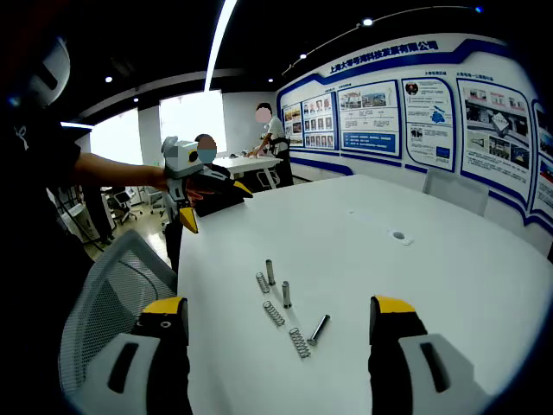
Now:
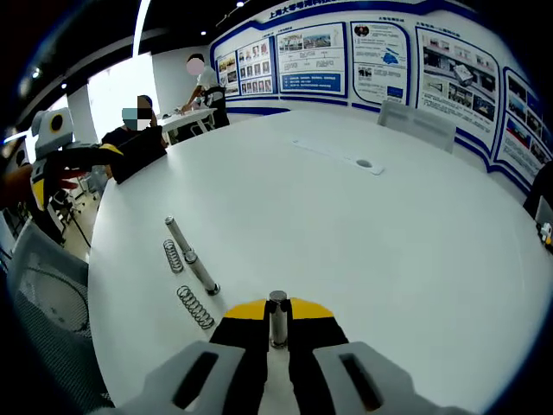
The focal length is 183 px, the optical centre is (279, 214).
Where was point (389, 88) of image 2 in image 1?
[437, 149]
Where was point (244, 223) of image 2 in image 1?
[310, 271]
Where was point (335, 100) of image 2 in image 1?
[391, 161]
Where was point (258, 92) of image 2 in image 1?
[321, 147]
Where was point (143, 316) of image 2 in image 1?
[234, 314]
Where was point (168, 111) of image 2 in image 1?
[235, 150]
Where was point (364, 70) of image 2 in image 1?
[415, 130]
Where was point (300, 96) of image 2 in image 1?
[359, 155]
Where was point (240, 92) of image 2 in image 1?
[304, 144]
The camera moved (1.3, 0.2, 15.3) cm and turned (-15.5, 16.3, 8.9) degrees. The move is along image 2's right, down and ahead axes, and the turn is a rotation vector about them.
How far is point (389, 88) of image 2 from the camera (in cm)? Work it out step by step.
Same point in image 1: (437, 149)
Lens distortion: too large to triangulate
Depth by eye ≈ 133.0 cm
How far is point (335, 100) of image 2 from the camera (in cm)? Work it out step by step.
Same point in image 1: (391, 161)
Lens distortion: too large to triangulate
Depth by eye ≈ 191.0 cm
